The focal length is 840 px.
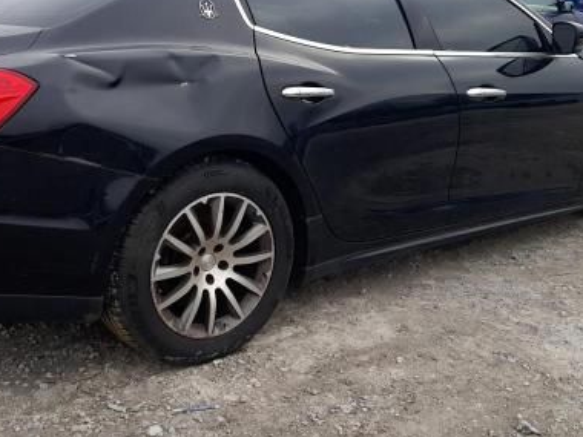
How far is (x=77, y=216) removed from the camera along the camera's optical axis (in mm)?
2607

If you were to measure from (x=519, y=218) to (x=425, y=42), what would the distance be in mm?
1066

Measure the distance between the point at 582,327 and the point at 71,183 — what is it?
2.18 m

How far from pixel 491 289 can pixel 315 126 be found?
1287 mm

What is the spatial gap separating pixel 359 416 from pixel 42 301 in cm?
110

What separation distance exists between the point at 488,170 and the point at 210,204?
5.02 ft

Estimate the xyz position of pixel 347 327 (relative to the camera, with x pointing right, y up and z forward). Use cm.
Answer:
(22, -44, 344)

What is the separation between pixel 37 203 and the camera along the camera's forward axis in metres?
2.54

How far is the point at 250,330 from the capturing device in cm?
316

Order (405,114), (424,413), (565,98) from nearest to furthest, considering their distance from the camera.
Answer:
(424,413) → (405,114) → (565,98)

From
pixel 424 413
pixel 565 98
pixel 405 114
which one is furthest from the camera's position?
pixel 565 98

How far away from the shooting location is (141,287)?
9.15ft

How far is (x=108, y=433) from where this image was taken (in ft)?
8.60

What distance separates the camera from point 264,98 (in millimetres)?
3004

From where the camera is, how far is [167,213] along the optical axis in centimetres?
278

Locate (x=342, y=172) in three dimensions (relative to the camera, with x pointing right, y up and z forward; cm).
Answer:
(20, 18, 328)

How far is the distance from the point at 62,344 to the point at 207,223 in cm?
76

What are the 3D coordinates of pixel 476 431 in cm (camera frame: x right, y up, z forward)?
(59, -68, 275)

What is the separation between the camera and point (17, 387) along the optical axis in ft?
9.38

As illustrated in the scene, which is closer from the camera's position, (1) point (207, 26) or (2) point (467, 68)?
(1) point (207, 26)

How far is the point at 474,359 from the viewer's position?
10.5ft

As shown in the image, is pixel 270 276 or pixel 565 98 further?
pixel 565 98
